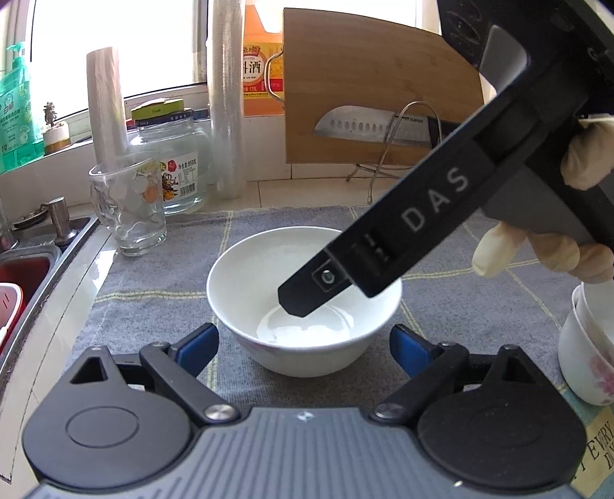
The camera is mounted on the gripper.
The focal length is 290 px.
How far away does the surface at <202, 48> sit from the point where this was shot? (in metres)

0.427 metres

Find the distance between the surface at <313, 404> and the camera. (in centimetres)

14.3 centimetres

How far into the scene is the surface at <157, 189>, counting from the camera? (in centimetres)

26.6 centimetres

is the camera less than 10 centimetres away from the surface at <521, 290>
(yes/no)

no

